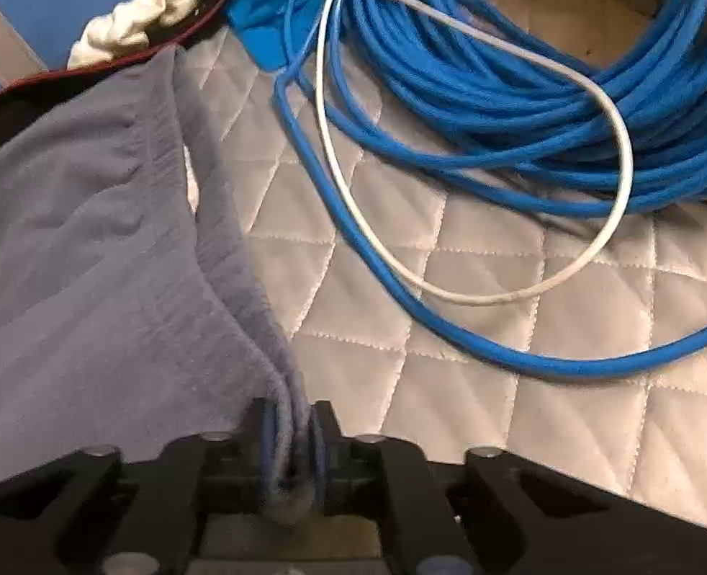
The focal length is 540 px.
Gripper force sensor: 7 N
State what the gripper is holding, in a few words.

A piece of grey fabric

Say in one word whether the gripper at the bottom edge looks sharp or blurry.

Blurry

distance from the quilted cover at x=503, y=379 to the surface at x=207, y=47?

29.4 cm

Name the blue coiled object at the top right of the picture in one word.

Cable

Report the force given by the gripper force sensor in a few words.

7 N

